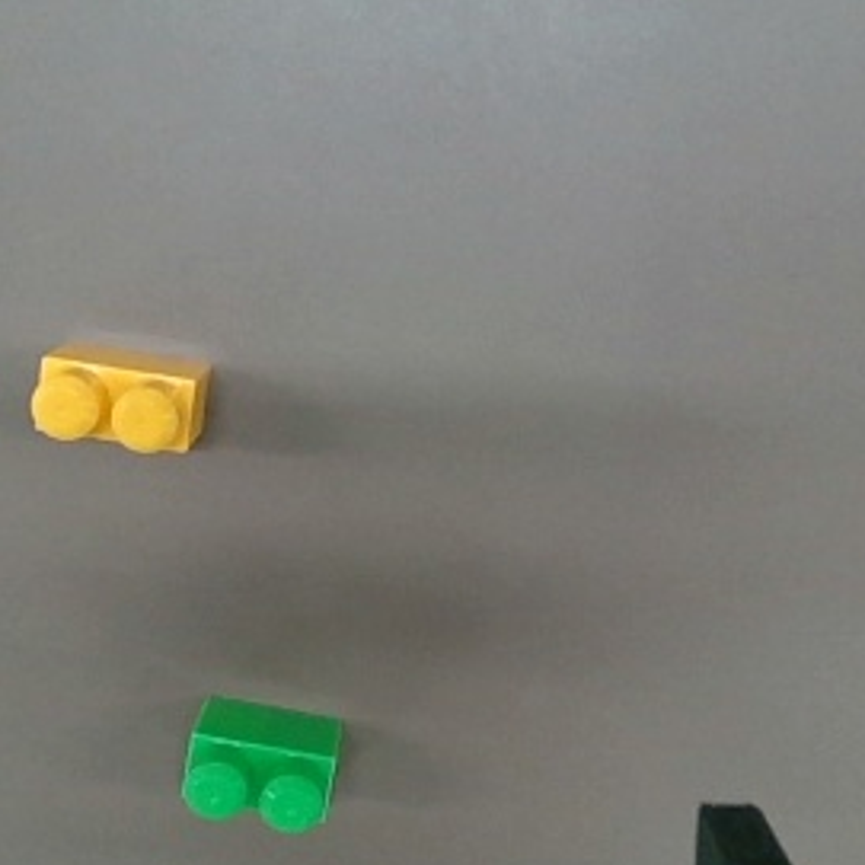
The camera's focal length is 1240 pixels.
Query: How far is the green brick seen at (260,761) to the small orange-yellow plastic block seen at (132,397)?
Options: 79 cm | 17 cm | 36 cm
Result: 17 cm
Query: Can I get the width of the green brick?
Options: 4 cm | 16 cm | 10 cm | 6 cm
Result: 6 cm
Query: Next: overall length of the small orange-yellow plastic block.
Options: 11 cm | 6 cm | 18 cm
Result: 6 cm
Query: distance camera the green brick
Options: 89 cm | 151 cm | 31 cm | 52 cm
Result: 52 cm
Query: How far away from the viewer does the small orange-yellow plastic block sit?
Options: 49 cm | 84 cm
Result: 49 cm
